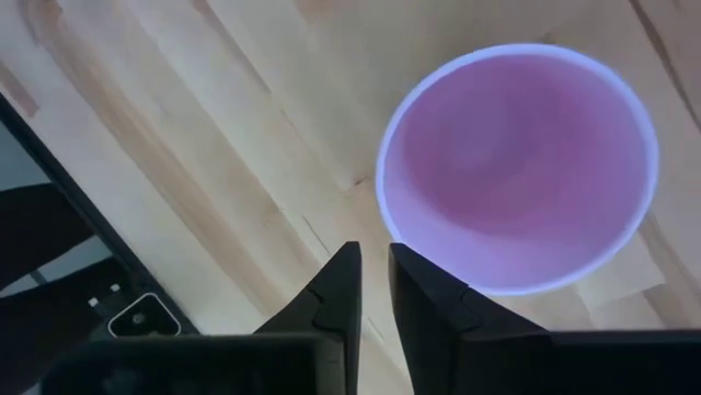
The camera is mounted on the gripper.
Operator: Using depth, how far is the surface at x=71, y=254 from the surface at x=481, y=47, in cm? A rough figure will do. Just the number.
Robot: 33
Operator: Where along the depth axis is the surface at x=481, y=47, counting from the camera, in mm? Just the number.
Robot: 186
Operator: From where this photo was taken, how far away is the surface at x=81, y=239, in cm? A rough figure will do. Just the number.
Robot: 29
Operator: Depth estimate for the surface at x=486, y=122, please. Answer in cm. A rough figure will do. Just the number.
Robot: 20
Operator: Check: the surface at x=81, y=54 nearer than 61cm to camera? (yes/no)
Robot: Yes.
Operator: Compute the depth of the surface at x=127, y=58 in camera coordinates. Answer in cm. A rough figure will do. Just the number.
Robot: 24
